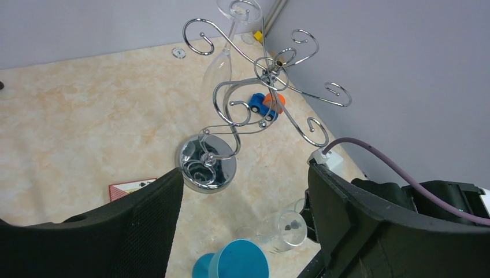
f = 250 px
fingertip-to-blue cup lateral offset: 16 millimeters to the left
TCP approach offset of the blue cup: 26 millimeters
